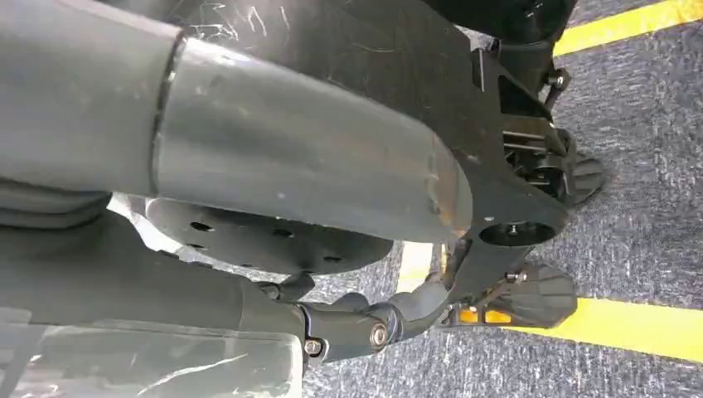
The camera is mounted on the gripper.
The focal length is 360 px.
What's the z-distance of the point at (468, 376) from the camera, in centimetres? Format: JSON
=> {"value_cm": 60.6}
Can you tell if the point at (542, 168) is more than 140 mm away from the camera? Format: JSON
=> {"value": true}
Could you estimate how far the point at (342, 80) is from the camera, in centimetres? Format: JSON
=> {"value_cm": 14.4}
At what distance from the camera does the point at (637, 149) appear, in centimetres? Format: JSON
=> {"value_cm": 57.9}
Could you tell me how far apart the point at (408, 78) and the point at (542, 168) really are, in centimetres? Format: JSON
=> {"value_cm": 11.7}
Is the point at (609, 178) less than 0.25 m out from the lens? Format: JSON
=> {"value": false}
